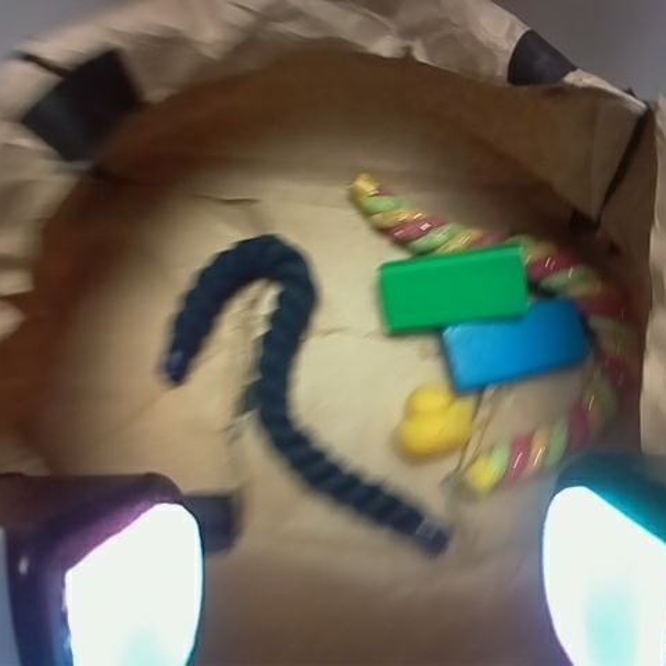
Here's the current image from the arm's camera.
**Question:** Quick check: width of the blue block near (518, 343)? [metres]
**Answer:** My estimate is 0.028 m.

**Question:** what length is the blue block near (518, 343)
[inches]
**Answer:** Around 2.7 in, longest side.

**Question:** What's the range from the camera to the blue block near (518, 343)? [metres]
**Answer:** 0.210 m.

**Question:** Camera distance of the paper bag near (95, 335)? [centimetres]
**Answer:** Close to 22.4 cm.

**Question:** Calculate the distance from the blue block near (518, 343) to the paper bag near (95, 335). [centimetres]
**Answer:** Estimated: 20.6 cm.

